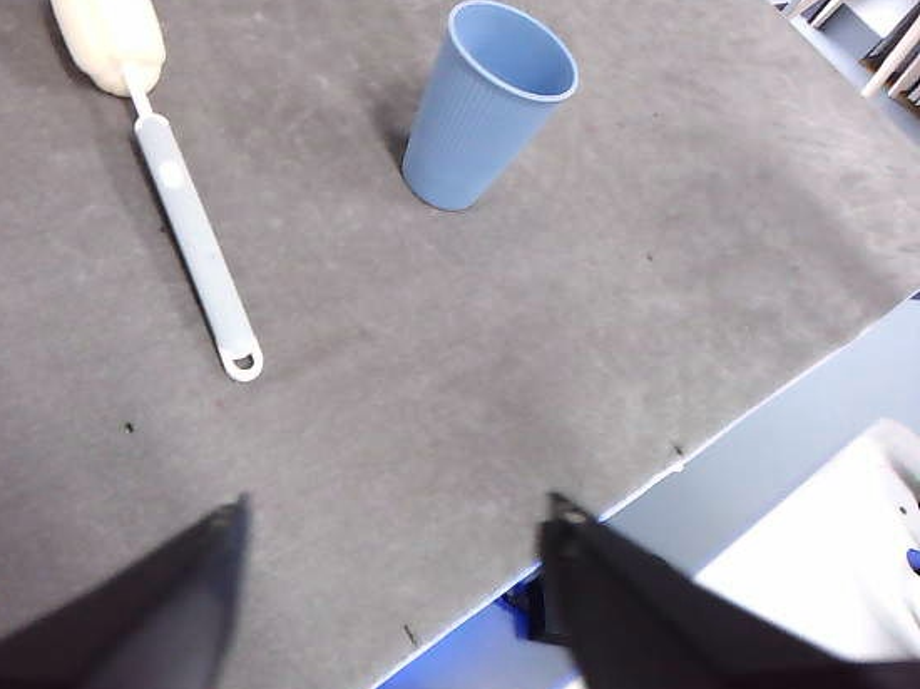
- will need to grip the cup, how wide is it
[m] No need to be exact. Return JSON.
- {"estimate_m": 0.07}
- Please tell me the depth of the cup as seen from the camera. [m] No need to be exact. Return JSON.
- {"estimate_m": 0.48}
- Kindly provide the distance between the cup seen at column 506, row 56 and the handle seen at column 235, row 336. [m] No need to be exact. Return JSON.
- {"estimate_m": 0.26}
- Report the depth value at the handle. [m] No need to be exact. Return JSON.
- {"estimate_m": 0.38}
